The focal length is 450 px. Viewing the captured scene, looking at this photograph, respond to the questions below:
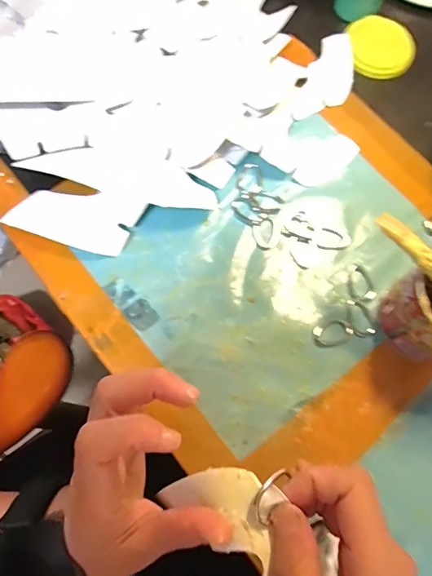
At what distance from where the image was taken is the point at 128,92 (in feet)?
1.166

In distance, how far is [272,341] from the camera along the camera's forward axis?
1.123 ft

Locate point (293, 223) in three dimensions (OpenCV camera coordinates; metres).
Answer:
(0.063, -0.053, 0.373)

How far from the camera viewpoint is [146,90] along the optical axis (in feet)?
1.166

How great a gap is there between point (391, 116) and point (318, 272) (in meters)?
0.170

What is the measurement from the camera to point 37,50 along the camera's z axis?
37.7 centimetres

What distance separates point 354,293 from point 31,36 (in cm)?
34.1

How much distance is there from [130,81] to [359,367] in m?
0.284

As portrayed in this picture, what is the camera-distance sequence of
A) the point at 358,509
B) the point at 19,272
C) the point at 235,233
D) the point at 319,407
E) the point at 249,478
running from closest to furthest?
the point at 358,509
the point at 249,478
the point at 319,407
the point at 235,233
the point at 19,272

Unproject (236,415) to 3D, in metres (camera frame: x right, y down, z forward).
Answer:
(0.015, 0.093, 0.330)

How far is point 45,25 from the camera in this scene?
377 mm

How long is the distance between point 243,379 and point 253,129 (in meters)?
0.197

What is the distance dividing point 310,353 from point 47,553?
0.213 metres

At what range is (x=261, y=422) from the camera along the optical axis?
0.328 metres

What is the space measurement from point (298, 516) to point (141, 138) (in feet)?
0.917

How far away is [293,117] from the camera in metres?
0.391

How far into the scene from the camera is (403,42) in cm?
41.5

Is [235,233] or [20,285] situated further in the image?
[20,285]

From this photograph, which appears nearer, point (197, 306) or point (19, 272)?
point (197, 306)

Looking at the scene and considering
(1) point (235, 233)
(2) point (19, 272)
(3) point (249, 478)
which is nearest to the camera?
(3) point (249, 478)

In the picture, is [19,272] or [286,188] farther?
[19,272]

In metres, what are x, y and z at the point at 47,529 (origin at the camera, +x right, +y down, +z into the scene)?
(-0.098, 0.141, 0.265)

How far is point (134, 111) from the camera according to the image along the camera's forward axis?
353 millimetres
